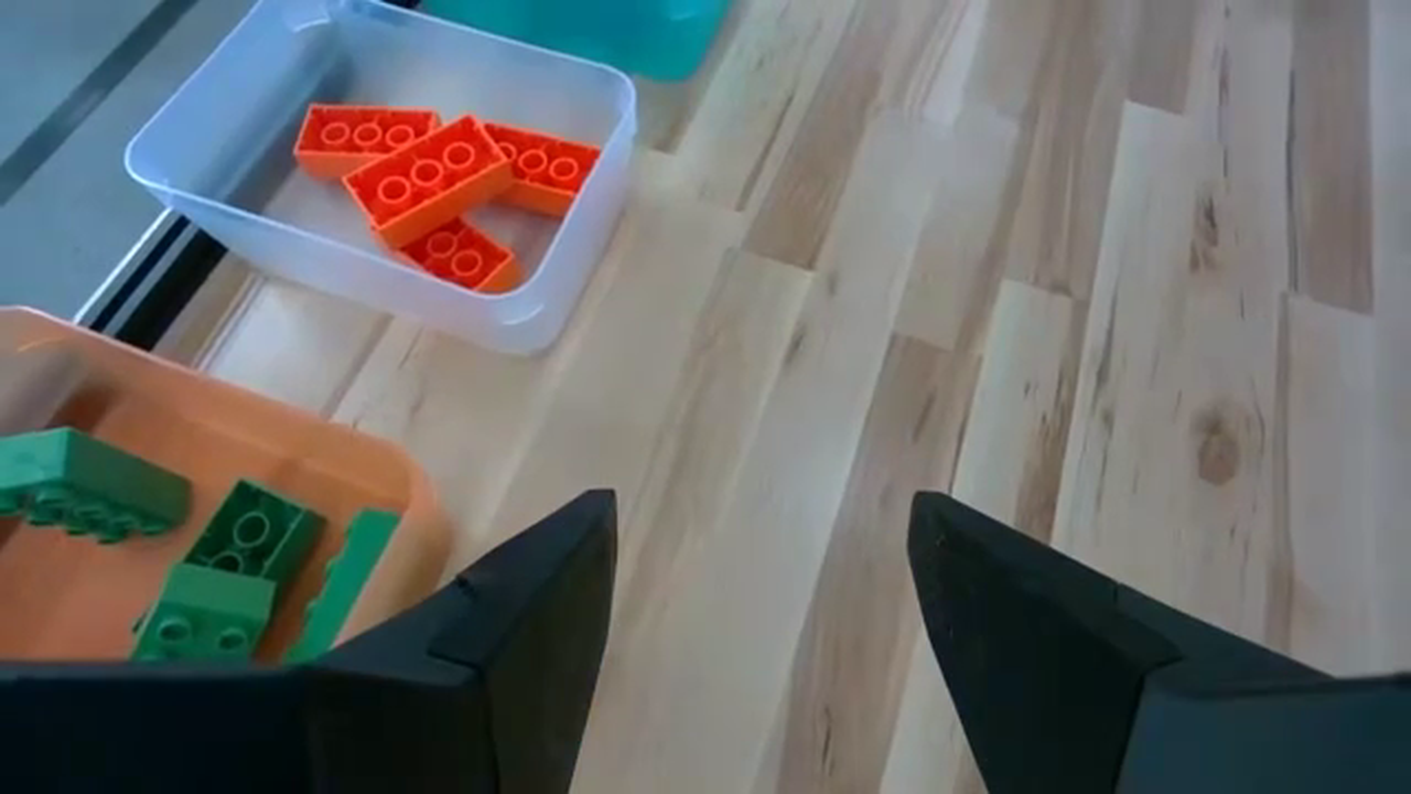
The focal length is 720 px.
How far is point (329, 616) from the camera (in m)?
0.241
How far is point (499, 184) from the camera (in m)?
0.327
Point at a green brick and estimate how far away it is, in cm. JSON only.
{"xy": [208, 616], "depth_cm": 22.8}
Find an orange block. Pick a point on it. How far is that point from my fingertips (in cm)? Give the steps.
Where the fingertips would meet: at (777, 528), depth ~ 11.0 cm
Orange block: at (444, 175), depth ~ 31.7 cm
Ahead = object depth - fingertip depth = 31.7 - 11.0 = 20.7 cm
Right of the fingertips ~ -12.9 cm
Down from the fingertips ~ -12.1 cm
Total distance = sqrt(ahead**2 + right**2 + down**2) = sqrt(20.7**2 + (-12.9)**2 + (-12.1)**2) = 27.2 cm
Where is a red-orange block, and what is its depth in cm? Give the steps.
Pixel: (556, 162)
Edge pixels: (524, 209), (543, 136)
Size in the image = sqrt((543 - 524)**2 + (209 - 136)**2) = 75 px
True size ~ 3.8 cm
Distance from the camera = focal length * true size / size in the image = 720 * 3.8 / 75 = 36.5 cm
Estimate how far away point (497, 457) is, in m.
0.305
